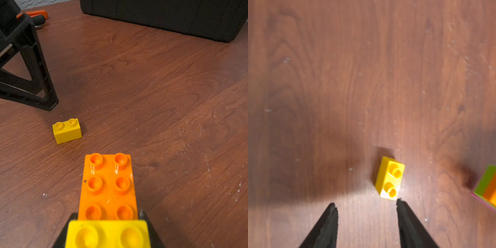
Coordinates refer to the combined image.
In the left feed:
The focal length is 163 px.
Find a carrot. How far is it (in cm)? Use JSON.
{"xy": [107, 186], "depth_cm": 8.9}
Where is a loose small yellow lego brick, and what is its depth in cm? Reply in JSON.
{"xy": [66, 131], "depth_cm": 18.6}
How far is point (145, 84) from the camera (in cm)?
26.4
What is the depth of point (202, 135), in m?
0.21
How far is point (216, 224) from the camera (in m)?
0.15
